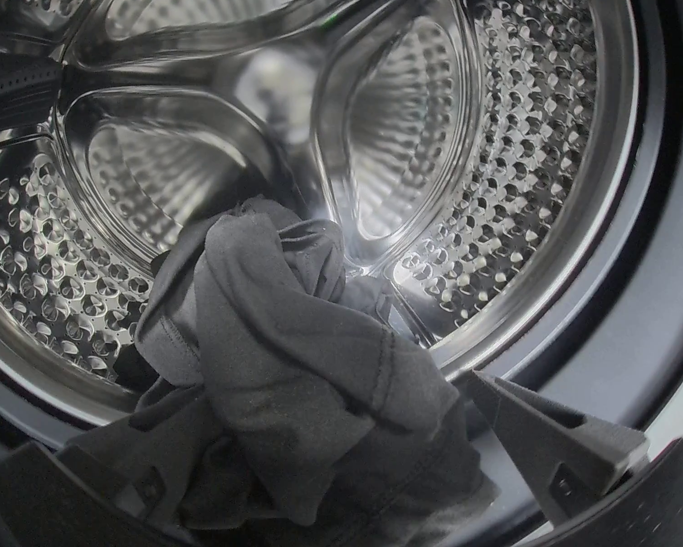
the shiny dimpled drum near 508,137 depth from viewpoint: 206 mm
the spot at 539,316 depth from viewpoint: 95 mm
the spot at 408,272 depth from viewpoint: 312 mm
the spot at 175,132 depth from viewpoint: 184 mm
the spot at 373,289 depth from viewpoint: 220 mm
the spot at 330,137 depth from viewpoint: 218 mm
depth at the spot at 215,139: 196 mm
camera range to the spot at 489,79: 200 mm
